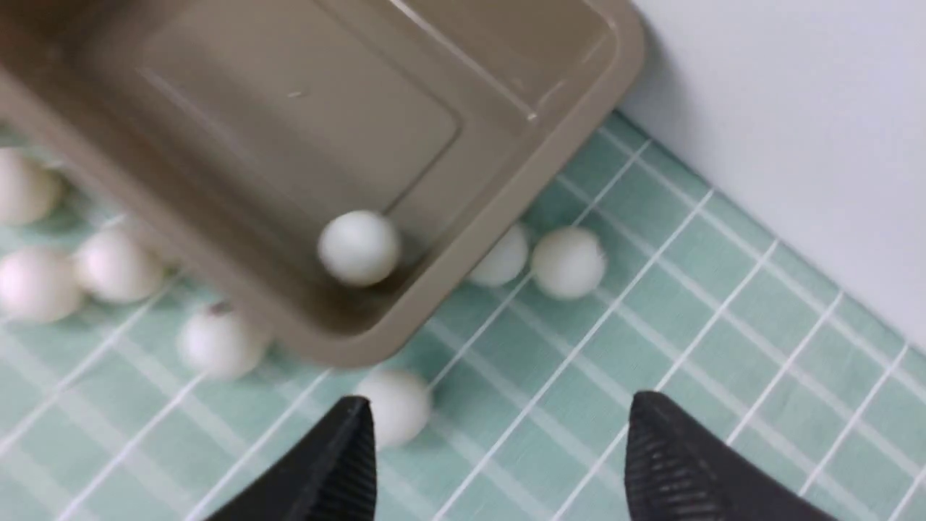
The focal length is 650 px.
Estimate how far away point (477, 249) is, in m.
0.289
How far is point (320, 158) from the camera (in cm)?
38.7
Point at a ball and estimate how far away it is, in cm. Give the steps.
Location: (570, 259)
Opposite edges: (534, 279), (601, 247)
Size in the image = √((601 − 534)² + (279 − 247)²) = 74 px
Real size ≈ 4.0 cm
Distance = focal length × real size / size in the image = 650 × 4.0 / 74 = 35.1 cm
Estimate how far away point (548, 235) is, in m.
0.364
